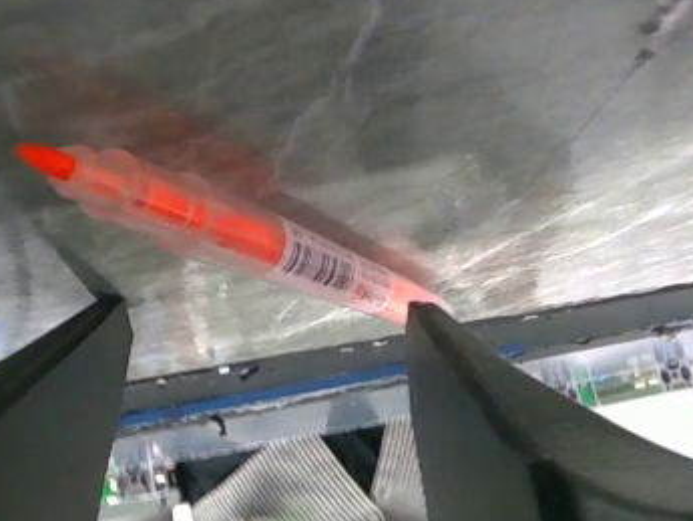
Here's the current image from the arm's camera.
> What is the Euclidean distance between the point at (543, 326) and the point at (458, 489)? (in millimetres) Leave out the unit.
200
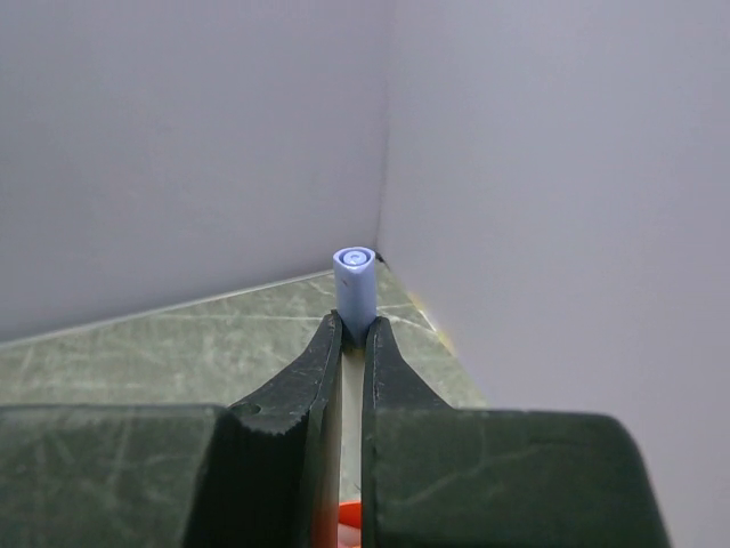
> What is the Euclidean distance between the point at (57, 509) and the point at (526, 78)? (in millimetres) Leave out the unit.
454
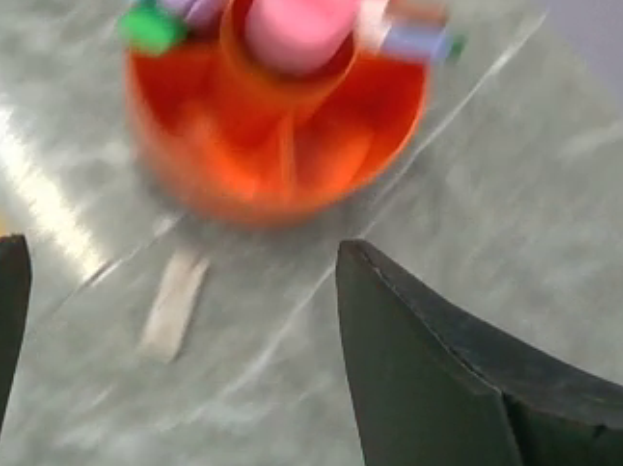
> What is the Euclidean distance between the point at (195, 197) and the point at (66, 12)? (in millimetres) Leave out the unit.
155
